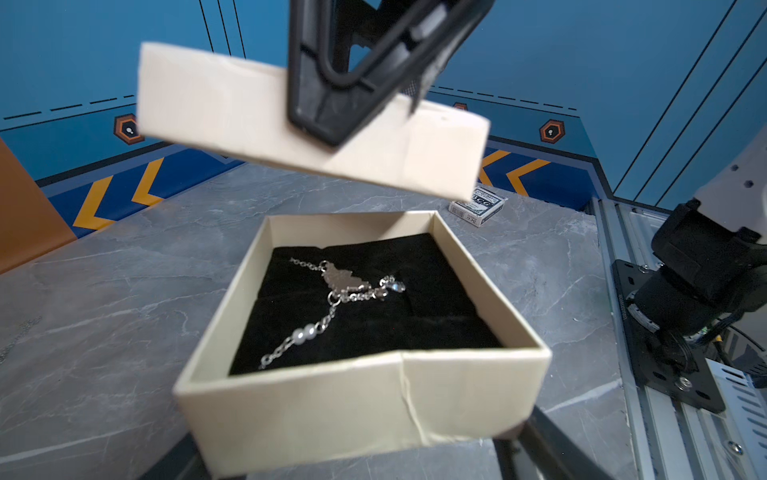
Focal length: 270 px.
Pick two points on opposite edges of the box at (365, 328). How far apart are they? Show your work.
Physical span ≈ 8.1 cm
Edge pixels: (192, 355), (513, 306)
Span in the image = √((513 - 192)² + (355 - 306)²) = 325 px
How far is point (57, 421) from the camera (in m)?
0.234
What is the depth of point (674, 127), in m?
0.475
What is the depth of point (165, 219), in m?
0.453
